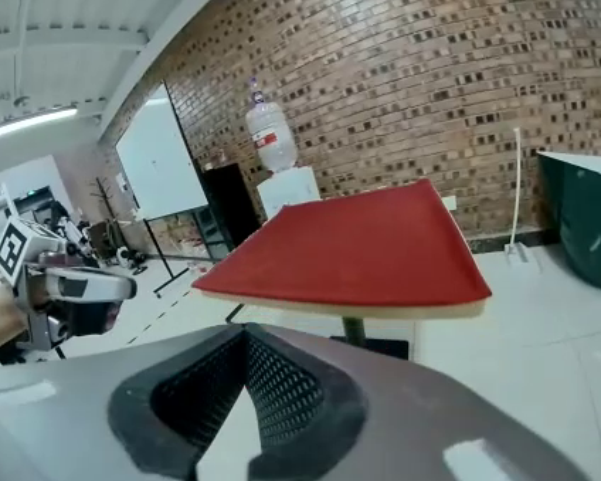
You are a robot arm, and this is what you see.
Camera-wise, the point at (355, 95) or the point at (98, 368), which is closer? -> the point at (98, 368)
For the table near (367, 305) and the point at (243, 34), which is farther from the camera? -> the point at (243, 34)
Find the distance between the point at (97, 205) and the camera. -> 300.3 centimeters
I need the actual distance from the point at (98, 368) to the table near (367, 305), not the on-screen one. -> 34.8 centimeters
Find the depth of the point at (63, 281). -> 14.1 centimeters
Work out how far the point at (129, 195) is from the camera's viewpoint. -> 277.5 centimeters
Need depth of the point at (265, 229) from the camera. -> 78.6 centimeters
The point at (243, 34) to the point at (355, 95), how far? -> 98.5 centimeters
